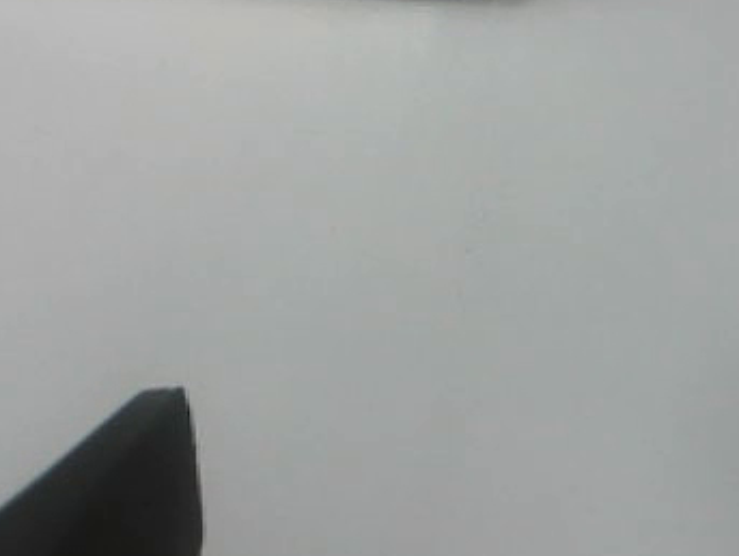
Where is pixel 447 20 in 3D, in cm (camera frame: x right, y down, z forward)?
(3.8, -12.8, 52.7)

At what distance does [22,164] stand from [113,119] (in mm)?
44

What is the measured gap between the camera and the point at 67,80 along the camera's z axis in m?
0.534

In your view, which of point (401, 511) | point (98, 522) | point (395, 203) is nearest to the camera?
point (98, 522)

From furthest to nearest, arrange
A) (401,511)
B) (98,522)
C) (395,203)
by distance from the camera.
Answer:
(395,203)
(401,511)
(98,522)

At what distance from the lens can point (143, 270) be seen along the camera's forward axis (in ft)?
1.499

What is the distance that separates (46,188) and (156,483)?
1.340 ft

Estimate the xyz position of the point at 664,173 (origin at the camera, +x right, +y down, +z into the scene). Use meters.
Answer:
(0.126, -0.044, 0.451)

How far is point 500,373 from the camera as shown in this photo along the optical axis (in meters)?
0.405

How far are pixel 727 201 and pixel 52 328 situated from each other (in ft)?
0.913

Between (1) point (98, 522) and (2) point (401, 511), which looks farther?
(2) point (401, 511)

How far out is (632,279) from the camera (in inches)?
16.62

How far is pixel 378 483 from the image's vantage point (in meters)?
0.387

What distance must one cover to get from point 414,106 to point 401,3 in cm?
7.5

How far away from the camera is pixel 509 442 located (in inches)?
15.31

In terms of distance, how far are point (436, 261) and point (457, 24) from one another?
147 millimetres

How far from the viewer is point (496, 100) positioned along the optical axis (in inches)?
19.28

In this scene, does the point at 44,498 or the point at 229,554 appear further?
the point at 229,554

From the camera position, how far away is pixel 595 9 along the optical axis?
1.703 ft

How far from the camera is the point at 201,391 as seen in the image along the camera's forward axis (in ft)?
1.376

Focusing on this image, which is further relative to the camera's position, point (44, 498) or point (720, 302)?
point (720, 302)

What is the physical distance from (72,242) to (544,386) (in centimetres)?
21.0

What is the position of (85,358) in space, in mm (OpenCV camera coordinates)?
(-109, 30, 435)
